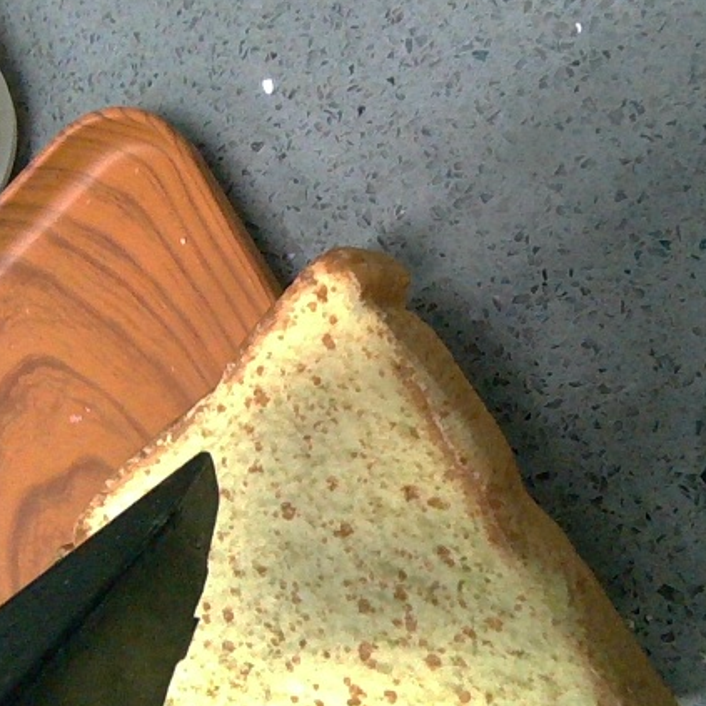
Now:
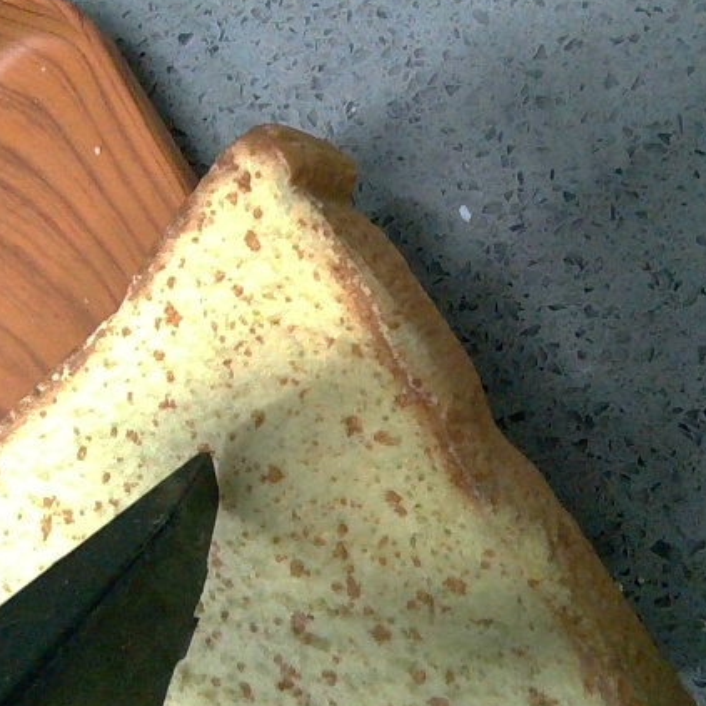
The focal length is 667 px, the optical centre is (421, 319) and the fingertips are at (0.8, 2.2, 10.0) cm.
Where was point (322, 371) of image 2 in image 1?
[386, 448]
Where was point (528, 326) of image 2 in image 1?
[551, 400]
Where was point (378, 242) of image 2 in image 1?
[428, 340]
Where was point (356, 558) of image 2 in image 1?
[413, 599]
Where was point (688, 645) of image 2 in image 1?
[690, 674]
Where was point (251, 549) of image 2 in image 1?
[325, 590]
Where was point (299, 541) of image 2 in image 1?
[366, 584]
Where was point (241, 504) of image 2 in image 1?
[317, 553]
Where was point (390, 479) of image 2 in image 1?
[441, 536]
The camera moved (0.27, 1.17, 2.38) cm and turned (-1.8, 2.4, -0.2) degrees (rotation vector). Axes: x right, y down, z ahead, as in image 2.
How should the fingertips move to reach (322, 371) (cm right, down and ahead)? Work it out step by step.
Same point in image 1: (386, 448)
Lens distortion: small
Without the rotation = (386, 448) rotated by (1.8, -2.4, 0.2) degrees = (358, 427)
Parallax in y = 427 - 371 = 56 px
Pixels from centre = 427 - 319 = 108 px
Depth = (focal length * move down - pixels from centre * move ahead) / parallax = (667 * 1.17 - 108 * 2.38) / 56 = (780.39 - 257.04) / 56 = 523.35 / 56 = 9.3 cm
Right of the camera = (x - centre x) * depth / focal length = (322 - 421) * 9.3 / 667 = -1.4 cm
Down from the camera = (y - centre y) * depth / focal length = (371 - 319) * 9.3 / 667 = 0.7 cm
From the fingertips = (right, down, depth) - fingertips = (-1.4, 0.7, 9.3) - (0.8, 2.2, 10.0) = (-2.2, -1.5, -0.7) cm
Is that point where the fingertips would close? maybe
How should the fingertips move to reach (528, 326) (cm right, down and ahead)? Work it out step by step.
Same point in image 1: (551, 400)
Lens distortion: small
Without the rotation = (551, 400) rotated by (1.8, -2.4, 0.2) degrees = (522, 379)
Parallax in y = 379 - 326 = 53 px
Pixels from centre = 379 - 319 = 60 px
Depth = (focal length * move down - pixels from centre * move ahead) / parallax = (667 * 1.17 - 60 * 2.38) / 53 = (780.39 - 142.8) / 53 = 637.59 / 53 = 12.0 cm
Right of the camera = (x - centre x) * depth / focal length = (528 - 421) * 12.0 / 667 = 1.9 cm
Down from the camera = (y - centre y) * depth / focal length = (326 - 319) * 12.0 / 667 = 0.1 cm
From the fingertips = (right, down, depth) - fingertips = (1.9, 0.1, 12.0) - (0.8, 2.2, 10.0) = (1.1, -2.1, 2.0) cm
Is that point where the fingertips would close? no
